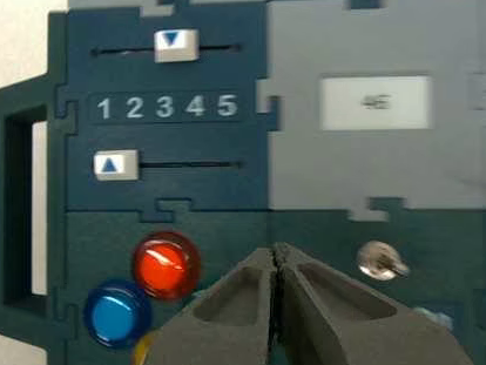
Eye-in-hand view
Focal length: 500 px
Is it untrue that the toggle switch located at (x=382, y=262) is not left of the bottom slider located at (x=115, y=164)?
no
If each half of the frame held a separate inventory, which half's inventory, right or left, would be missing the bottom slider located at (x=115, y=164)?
right
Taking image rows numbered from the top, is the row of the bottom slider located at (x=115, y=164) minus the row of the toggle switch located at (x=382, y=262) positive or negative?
negative
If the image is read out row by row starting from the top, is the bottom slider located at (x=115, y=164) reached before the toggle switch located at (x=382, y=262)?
yes
